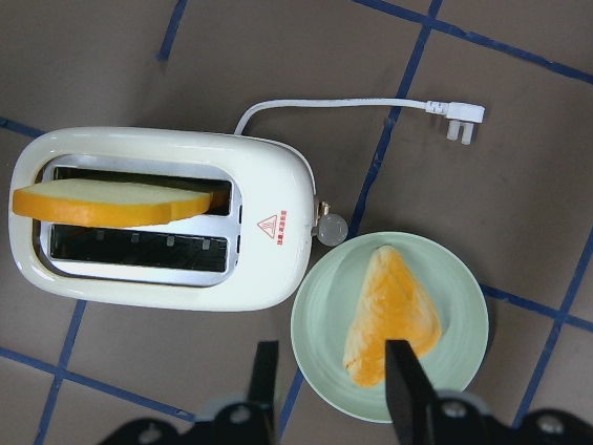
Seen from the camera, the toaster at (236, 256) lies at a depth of 353mm.
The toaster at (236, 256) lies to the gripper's left.
